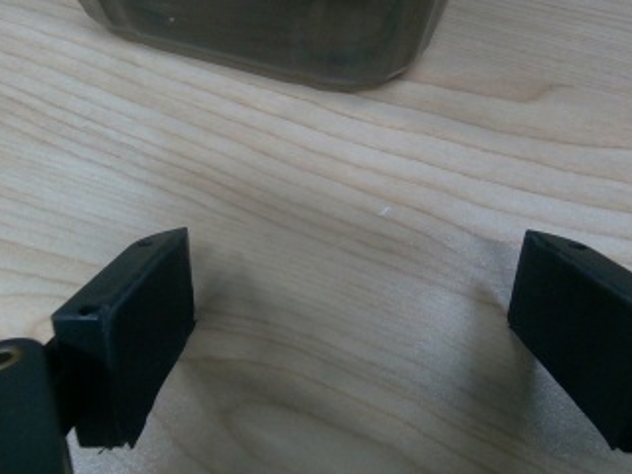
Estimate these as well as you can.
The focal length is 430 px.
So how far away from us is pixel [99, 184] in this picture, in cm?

12.0 cm

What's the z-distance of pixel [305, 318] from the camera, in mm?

102 mm

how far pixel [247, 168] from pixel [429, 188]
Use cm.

5.2 cm

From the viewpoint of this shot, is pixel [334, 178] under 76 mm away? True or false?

False

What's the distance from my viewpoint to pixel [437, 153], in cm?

12.6 cm

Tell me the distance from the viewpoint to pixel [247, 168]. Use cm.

12.3 cm

